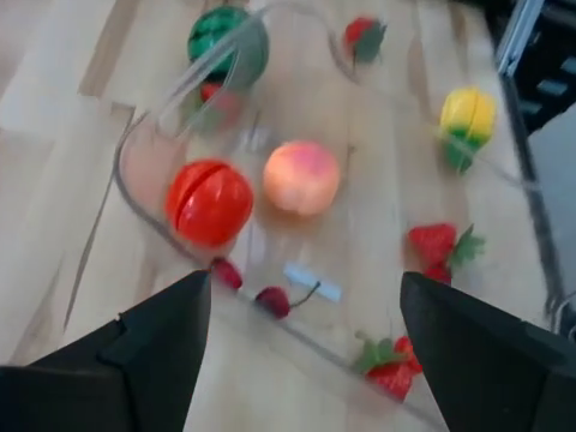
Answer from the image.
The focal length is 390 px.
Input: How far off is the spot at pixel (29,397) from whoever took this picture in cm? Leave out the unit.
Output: 3.7
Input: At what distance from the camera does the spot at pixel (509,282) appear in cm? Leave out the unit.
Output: 33.0
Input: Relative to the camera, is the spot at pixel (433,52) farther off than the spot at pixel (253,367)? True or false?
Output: true
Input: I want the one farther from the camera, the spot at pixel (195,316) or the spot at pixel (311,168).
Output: spot at pixel (311,168)
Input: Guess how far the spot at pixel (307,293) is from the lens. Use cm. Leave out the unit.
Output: 27.2
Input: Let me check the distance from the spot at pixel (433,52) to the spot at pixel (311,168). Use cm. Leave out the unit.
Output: 27.5
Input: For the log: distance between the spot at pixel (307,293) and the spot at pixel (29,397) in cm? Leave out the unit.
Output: 24.1
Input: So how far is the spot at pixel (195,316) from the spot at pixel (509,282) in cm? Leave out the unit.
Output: 32.0
